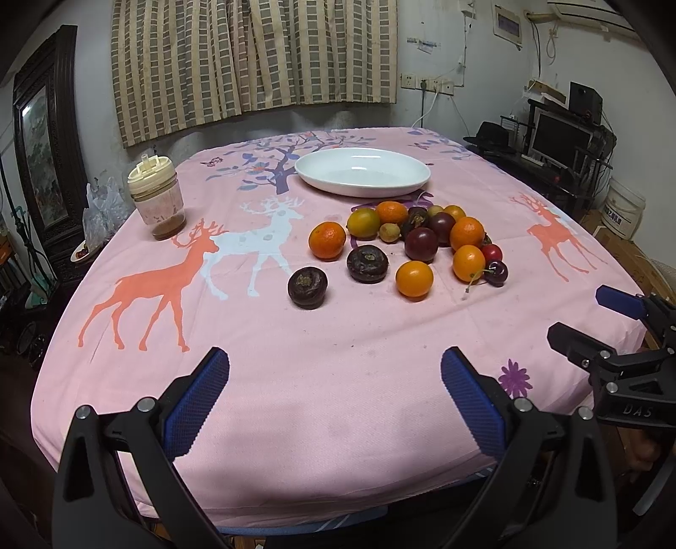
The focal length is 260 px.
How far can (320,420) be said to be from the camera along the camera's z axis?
15.3 centimetres

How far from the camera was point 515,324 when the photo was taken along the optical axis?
7.77 inches

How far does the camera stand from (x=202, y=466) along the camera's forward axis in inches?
4.87

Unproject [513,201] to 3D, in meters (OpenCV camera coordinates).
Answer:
(0.352, -0.151, 0.406)

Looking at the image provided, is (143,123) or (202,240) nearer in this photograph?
(202,240)

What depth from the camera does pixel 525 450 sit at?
42mm

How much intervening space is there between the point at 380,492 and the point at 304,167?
50.9 centimetres

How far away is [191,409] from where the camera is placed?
2.79 inches

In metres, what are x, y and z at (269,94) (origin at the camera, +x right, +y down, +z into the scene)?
(-0.299, -0.844, 0.949)

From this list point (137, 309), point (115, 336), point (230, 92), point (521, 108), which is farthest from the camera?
point (521, 108)

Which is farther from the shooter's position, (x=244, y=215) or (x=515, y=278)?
(x=244, y=215)

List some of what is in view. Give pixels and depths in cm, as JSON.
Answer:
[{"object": "lidded jar", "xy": [156, 196], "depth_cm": 30.3}, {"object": "pink deer-print cloth", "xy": [296, 380], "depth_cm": 17.8}, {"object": "empty white oval plate", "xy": [362, 171], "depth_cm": 50.5}]

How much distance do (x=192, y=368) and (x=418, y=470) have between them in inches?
7.46

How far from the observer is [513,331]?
0.190 metres

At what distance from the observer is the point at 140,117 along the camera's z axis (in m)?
0.834

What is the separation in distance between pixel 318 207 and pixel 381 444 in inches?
13.05

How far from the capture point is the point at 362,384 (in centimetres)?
17.1

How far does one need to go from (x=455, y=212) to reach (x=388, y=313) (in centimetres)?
18.7
